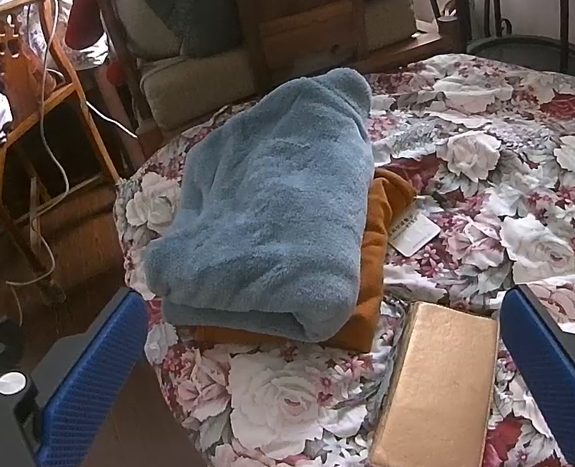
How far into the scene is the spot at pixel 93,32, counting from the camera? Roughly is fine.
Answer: 76 centimetres
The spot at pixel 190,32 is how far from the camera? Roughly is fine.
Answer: 56 centimetres
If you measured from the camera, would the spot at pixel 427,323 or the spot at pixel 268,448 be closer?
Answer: The spot at pixel 268,448
